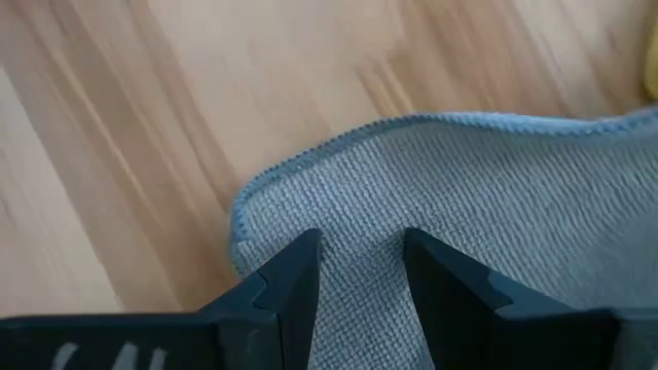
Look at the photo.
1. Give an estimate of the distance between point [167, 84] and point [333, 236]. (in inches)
3.0
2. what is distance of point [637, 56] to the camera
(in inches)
4.4
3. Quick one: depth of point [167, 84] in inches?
4.4
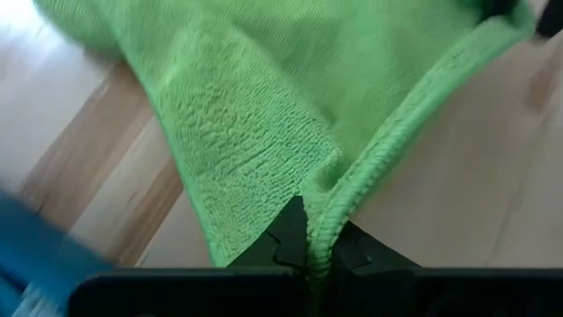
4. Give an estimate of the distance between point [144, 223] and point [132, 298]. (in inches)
5.9
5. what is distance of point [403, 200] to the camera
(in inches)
7.0
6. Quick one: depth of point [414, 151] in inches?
7.3
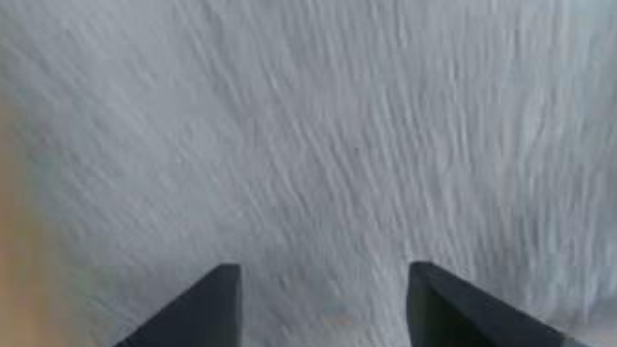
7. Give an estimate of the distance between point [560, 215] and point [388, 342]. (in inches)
1.8
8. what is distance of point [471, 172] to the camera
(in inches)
5.0
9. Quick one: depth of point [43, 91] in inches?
4.4
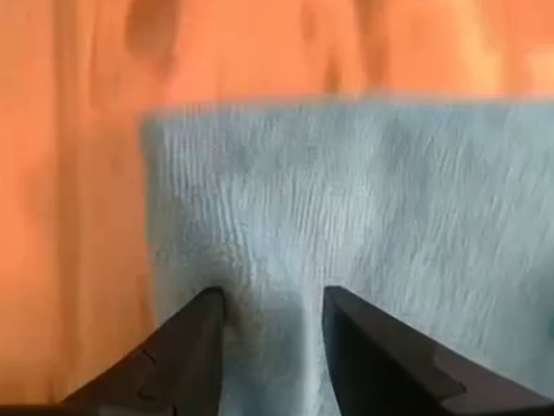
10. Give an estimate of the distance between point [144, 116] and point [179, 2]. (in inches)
1.6
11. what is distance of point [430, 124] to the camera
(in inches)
5.8
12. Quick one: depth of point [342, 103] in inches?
5.7
